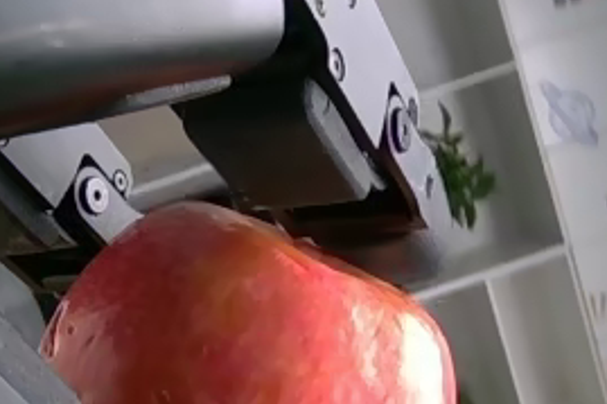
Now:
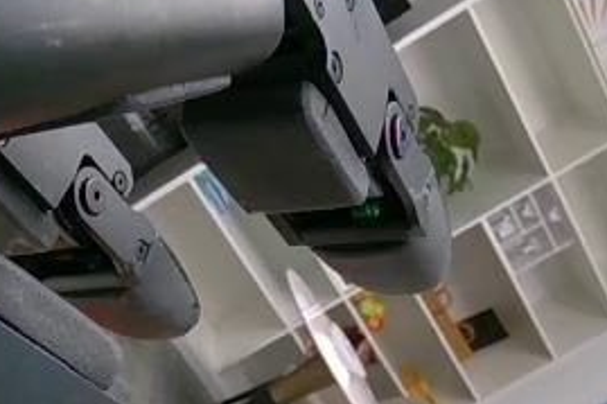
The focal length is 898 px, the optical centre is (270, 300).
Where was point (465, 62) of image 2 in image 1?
[473, 330]
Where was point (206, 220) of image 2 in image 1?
out of view
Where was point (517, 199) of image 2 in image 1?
out of view
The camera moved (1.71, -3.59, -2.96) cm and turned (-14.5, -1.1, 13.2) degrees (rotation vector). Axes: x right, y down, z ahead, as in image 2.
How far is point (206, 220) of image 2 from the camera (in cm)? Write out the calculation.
Same point in image 1: out of view, so can't triangulate
Estimated depth ≈ 355.3 cm
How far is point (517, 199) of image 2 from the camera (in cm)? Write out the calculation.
Same point in image 1: out of view, so can't triangulate
Estimated depth ≈ 360.7 cm
